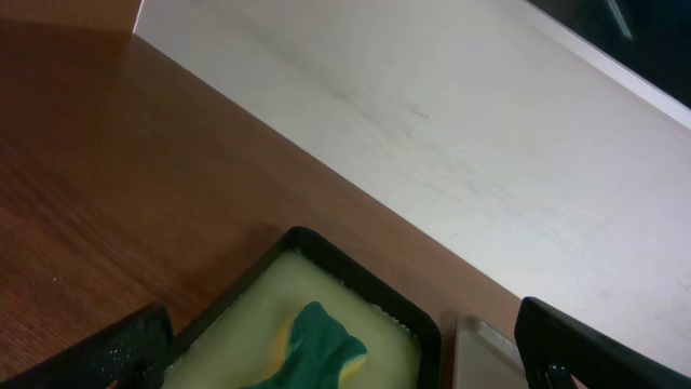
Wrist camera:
Camera distance of the point at (134,254)? -> Looks like 29 cm.
Camera distance of the point at (405,43)? -> Looks like 55 cm.
Camera distance of the point at (256,269)? -> Looks like 31 cm.
Camera distance of the point at (407,187)? -> Looks like 62 cm.
Camera distance of the point at (7,260)? -> Looks like 23 cm.
Camera distance of the point at (92,260)? -> Looks like 26 cm.
I'd like the distance from the camera to the point at (495,21). -> 51 cm or so.
